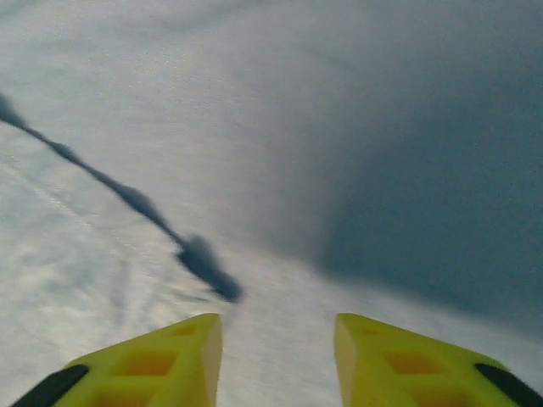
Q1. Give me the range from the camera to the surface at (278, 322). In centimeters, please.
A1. 13cm

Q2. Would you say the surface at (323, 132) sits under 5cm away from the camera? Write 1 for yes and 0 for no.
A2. 0

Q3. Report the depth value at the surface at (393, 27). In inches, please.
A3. 5in

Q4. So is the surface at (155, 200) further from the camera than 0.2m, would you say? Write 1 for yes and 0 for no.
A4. 0

